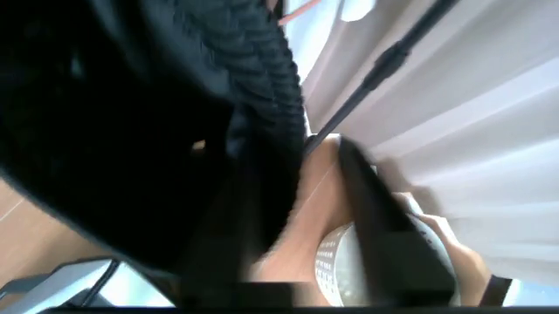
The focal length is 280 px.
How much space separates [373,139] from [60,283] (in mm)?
1043

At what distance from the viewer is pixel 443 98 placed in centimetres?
66.3

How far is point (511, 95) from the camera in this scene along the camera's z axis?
1.827ft

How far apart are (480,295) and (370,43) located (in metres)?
1.198

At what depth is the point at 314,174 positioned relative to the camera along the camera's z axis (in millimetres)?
1222

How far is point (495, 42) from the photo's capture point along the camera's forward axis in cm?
50.3

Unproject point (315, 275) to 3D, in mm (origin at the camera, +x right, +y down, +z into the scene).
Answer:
(148, 451, 1106)

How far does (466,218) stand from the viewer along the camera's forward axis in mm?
1060

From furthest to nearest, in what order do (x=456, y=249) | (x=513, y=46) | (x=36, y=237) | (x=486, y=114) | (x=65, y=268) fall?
1. (x=456, y=249)
2. (x=36, y=237)
3. (x=65, y=268)
4. (x=486, y=114)
5. (x=513, y=46)

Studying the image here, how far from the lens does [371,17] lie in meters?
0.596

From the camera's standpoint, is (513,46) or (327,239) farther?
(327,239)

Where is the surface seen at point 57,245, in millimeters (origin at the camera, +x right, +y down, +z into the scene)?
(-793, 310, 1012)

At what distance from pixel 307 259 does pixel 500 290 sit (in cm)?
79.1

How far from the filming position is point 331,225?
3.858 feet

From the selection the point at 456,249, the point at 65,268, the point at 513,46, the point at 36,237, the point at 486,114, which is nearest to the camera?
the point at 513,46

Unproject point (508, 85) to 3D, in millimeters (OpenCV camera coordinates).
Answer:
(442, -143, 537)

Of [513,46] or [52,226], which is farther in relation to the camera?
[52,226]

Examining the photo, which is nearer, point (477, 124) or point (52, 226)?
point (477, 124)

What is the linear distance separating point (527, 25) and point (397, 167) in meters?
0.673

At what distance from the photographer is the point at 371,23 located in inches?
24.04

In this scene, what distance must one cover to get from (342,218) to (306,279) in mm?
287

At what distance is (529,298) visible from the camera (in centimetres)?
102.3

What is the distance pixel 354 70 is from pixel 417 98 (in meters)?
0.180
